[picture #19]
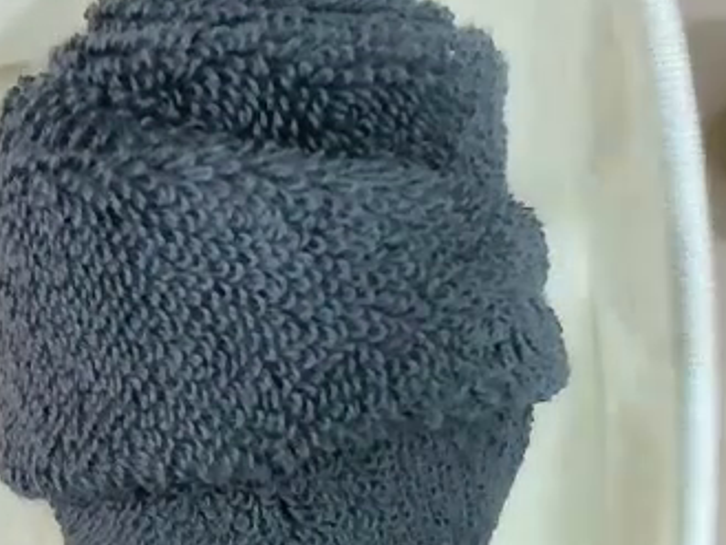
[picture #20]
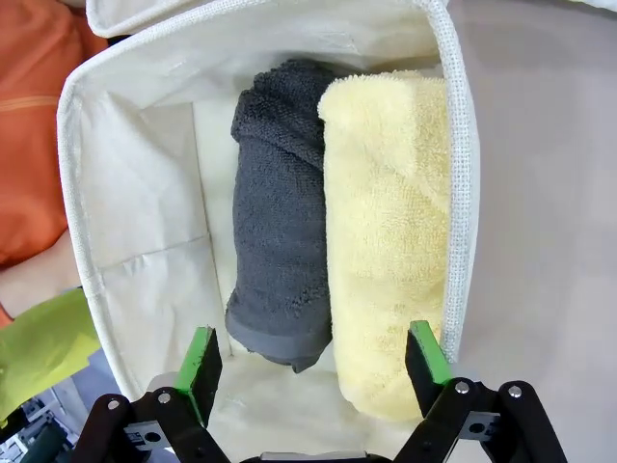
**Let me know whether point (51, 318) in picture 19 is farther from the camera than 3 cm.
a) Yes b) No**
a

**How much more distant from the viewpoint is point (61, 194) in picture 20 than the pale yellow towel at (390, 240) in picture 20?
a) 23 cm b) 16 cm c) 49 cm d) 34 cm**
a

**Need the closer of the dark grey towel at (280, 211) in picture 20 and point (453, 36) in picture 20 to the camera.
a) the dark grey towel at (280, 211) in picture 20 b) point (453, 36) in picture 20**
b

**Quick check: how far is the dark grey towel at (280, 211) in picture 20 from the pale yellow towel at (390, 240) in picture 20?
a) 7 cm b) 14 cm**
a

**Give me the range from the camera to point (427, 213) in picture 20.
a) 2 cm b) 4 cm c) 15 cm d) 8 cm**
c

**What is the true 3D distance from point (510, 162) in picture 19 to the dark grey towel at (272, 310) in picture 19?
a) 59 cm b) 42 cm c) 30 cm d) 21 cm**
d

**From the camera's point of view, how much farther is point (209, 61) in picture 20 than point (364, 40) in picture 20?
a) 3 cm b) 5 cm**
a

